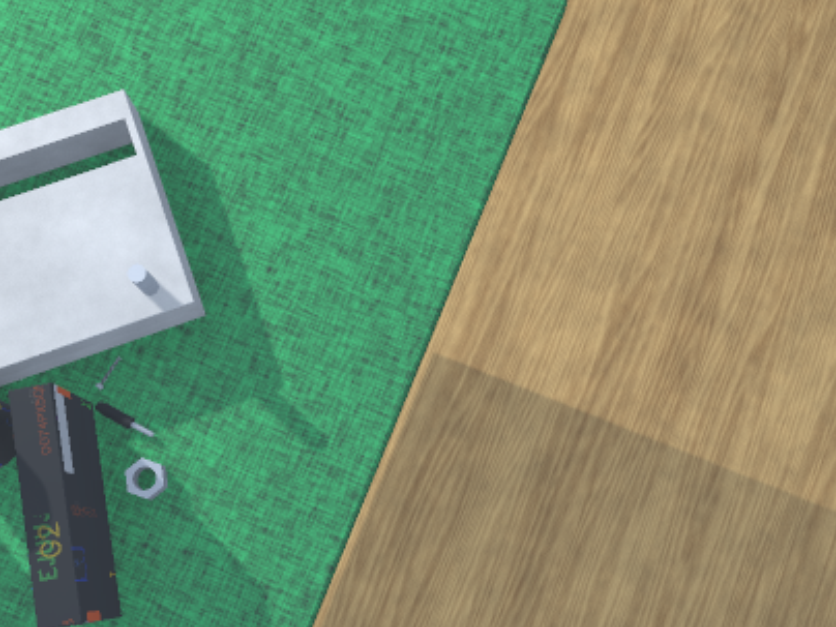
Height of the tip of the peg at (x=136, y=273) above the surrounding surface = 1.5 inches
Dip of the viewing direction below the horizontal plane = 77°
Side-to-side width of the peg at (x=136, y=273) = 0.5 inches
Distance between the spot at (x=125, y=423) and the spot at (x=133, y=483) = 1.7 inches
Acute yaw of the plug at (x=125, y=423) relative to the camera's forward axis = 61°
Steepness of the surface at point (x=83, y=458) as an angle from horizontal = 90°
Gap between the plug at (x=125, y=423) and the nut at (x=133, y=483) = 0.6 inches
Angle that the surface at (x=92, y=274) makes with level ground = 0°
